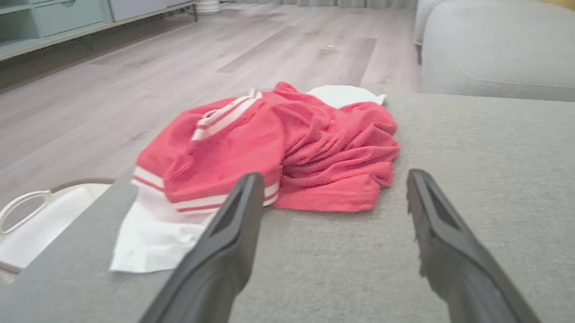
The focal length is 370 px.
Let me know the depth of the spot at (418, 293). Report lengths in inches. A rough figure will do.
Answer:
9 inches
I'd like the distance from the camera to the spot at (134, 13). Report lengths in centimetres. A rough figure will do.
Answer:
239 centimetres
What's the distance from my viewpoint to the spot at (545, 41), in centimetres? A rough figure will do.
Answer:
77 centimetres
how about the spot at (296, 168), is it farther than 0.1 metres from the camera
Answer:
yes
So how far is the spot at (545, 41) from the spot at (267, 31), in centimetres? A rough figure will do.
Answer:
217 centimetres
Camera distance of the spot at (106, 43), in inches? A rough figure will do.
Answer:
99 inches
